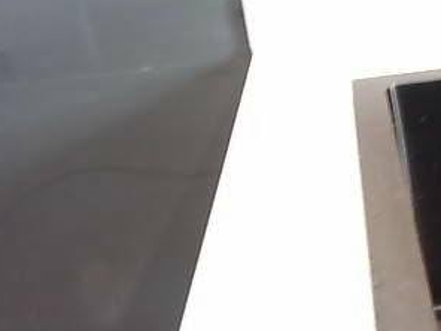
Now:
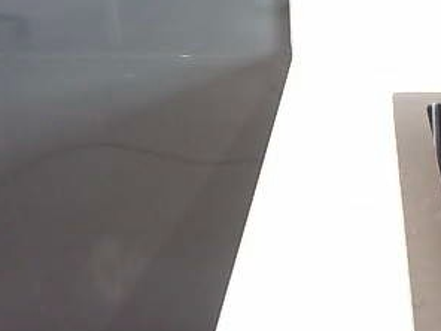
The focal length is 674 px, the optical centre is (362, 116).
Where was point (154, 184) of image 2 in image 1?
[133, 201]
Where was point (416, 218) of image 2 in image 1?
[375, 202]
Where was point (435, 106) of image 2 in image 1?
[394, 88]
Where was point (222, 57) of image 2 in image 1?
[183, 66]
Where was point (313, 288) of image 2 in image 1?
[274, 285]
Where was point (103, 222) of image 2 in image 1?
[88, 246]
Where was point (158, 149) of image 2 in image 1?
[132, 166]
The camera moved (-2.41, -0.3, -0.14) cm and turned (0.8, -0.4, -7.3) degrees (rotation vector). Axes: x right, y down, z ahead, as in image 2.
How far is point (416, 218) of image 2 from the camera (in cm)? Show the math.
In image 1: (375, 202)
Lens distortion: small
Without the rotation = (375, 202) rotated by (-0.8, 0.4, 7.3) degrees = (368, 213)
Disparity in x = 368 - 416 = -48 px
Pixels from centre = 368 - 362 = 6 px
Depth = (focal length × move right - pixels from centre × move ahead) / disparity = (674 × (-2.41) - 6 × (-0.14)) / (-48) = (-1624.34 - (-0.84)) / (-48) = -1623.5 / (-48) = 33.8 cm
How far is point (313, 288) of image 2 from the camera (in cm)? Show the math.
In image 1: (274, 285)
Lens distortion: small
Without the rotation = (274, 285) rotated by (-0.8, 0.4, 7.3) degrees = (257, 283)
Disparity in x = 257 - 313 = -56 px
Pixels from centre = 257 - 362 = -105 px
Depth = (focal length × move right - pixels from centre × move ahead) / disparity = (674 × (-2.41) - (-105) × (-0.14)) / (-56) = (-1624.34 - 14.7) / (-56) = -1639.04 / (-56) = 29.3 cm
